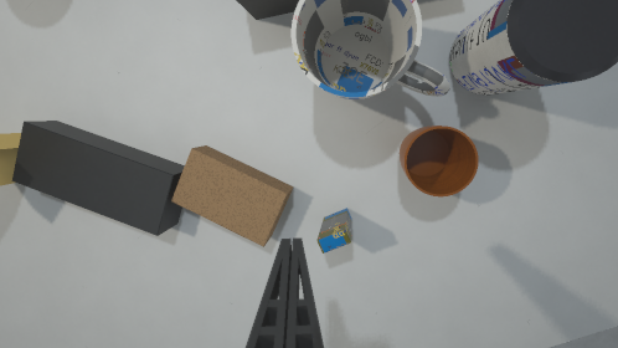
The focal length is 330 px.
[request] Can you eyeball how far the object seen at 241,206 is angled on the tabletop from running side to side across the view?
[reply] 24 deg.
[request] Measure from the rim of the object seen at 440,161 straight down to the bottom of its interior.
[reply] 5.7 cm.
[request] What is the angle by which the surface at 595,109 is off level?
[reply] 0 deg.
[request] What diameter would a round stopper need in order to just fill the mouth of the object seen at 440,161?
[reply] 5.0 cm.
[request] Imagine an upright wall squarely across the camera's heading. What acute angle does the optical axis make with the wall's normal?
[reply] 77 deg.
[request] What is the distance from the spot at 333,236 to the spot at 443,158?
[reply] 12.6 cm.
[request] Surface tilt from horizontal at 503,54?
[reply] 90 deg.
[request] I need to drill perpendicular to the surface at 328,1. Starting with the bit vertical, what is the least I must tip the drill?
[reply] 88 deg.
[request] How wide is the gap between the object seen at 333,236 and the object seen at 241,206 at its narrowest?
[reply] 4.0 cm.
